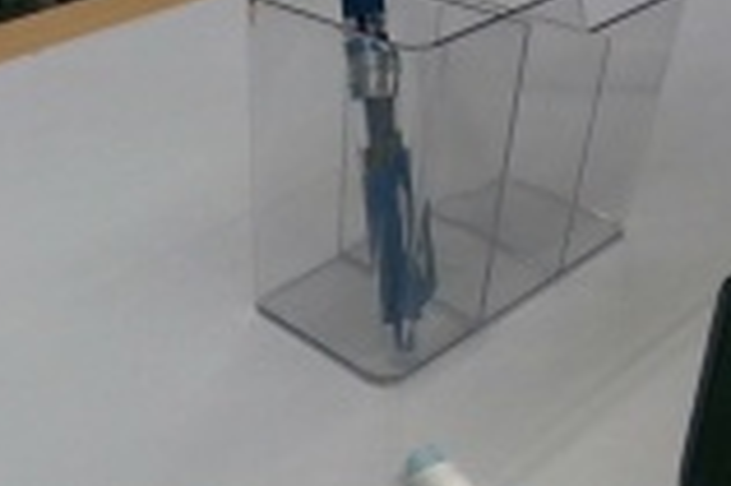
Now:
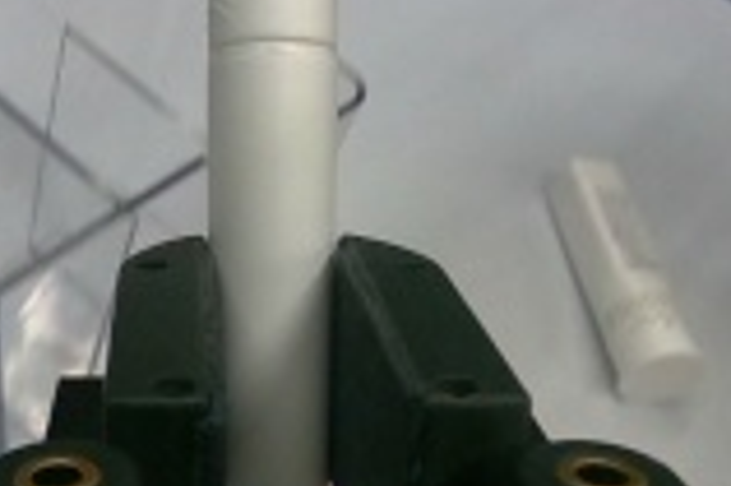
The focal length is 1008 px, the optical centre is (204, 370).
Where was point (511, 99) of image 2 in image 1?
out of view
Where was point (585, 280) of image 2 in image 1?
out of view
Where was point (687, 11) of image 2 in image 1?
out of view
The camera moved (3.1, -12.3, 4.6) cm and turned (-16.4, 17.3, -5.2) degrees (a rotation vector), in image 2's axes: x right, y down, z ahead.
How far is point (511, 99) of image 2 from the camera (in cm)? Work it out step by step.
Same point in image 1: out of view, so can't triangulate
Estimated depth ≈ 39.7 cm
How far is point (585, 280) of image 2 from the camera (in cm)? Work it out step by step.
Same point in image 1: out of view, so can't triangulate
Estimated depth ≈ 33.5 cm
